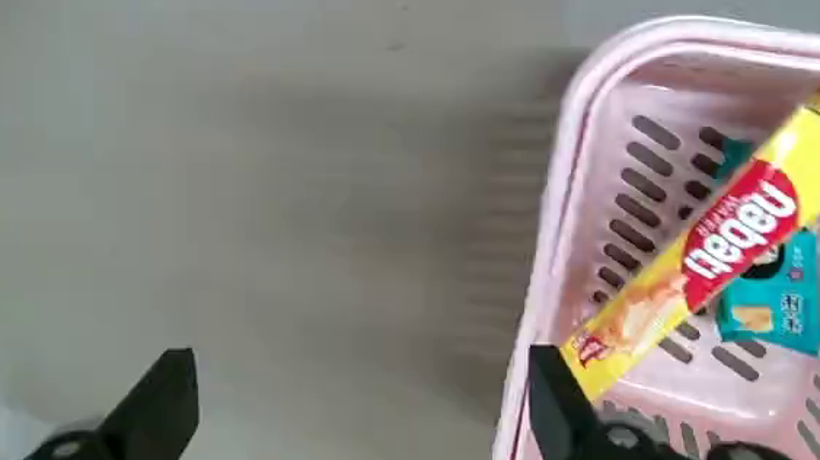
Prompt: Would the teal packet at pixel [769, 303] sit on the left once the photo is rotated through 180 degrees?
Response: Yes.

Prompt: To put the long yellow-orange pack at pixel [809, 165] at the image centre by sliding the object itself, should it move right or left?
Response: Left.

Prompt: If rows were numbered upward starting from the bottom edge, which of the long yellow-orange pack at pixel [809, 165] or the teal packet at pixel [769, 303] would be in a higher-numbered row?
Response: The long yellow-orange pack.

